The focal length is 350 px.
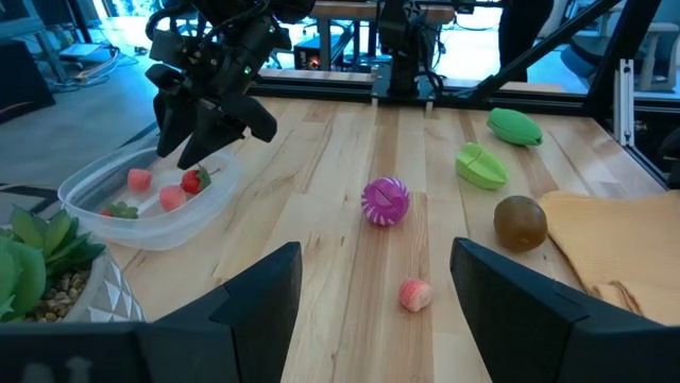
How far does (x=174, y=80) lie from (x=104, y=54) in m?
4.413

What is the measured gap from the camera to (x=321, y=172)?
1.611ft

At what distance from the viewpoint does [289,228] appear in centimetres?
39.8

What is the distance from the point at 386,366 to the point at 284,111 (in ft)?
1.706

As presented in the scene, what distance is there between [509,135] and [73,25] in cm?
484.5

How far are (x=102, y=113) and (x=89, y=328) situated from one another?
350.9 cm

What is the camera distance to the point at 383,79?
2.453ft

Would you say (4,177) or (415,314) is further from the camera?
(4,177)

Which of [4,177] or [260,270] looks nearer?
[260,270]

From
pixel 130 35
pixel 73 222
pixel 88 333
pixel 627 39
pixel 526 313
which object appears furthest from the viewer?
pixel 130 35

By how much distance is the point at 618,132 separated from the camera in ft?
1.906

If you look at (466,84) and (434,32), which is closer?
(434,32)

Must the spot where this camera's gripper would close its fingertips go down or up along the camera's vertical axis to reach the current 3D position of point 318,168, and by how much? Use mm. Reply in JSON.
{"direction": "up", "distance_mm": 58}

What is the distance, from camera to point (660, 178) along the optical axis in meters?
0.480

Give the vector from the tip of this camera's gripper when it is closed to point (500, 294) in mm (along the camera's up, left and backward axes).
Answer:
(-3, -25, 33)

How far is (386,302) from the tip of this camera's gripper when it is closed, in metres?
0.224

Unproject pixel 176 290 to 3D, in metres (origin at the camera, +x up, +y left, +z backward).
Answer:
(-0.091, 0.159, -0.327)

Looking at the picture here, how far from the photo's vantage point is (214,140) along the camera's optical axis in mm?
395

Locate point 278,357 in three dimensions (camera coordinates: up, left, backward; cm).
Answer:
(-3.9, 1.5, -8.2)

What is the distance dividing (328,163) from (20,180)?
2.461 m

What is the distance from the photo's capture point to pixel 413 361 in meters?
0.272

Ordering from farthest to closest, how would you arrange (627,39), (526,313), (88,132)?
(88,132)
(627,39)
(526,313)

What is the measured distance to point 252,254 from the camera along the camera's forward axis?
14.33 inches

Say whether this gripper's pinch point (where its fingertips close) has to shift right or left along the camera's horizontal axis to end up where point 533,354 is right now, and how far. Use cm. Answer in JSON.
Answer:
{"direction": "right", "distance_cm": 2.7}

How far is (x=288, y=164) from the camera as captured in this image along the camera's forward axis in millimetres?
510

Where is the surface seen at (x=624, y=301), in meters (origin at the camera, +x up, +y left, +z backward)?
(-0.089, -0.236, -0.286)

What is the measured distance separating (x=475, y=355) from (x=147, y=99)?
3.521 m
